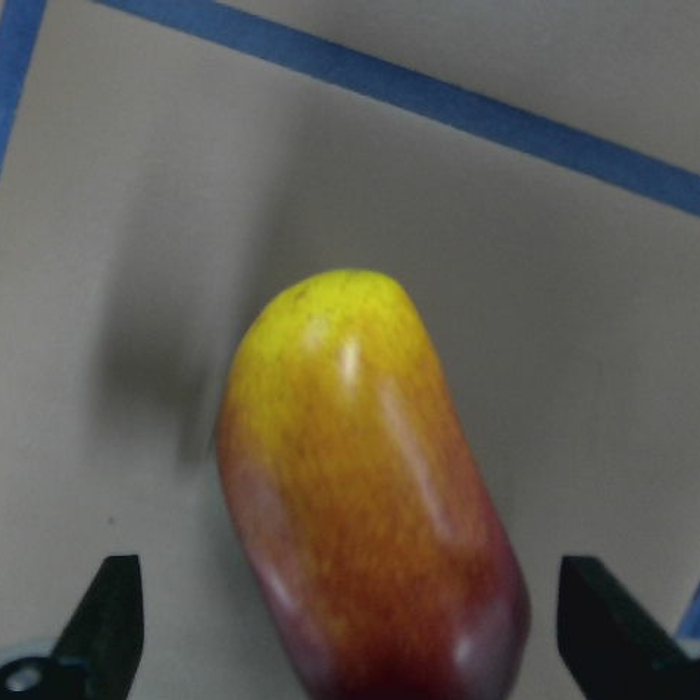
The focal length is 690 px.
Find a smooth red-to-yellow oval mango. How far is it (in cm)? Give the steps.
Location: (369, 513)
Edge pixels: (246, 552), (475, 463)
Size in the image = sqrt((475 - 246)^2 + (552 - 463)^2) = 246 px
Real size ≈ 5.8 cm
Distance = focal length * real size / size in the image = 690 * 5.8 / 246 = 16.3 cm
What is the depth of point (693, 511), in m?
0.211
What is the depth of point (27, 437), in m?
0.206
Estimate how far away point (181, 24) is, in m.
0.179
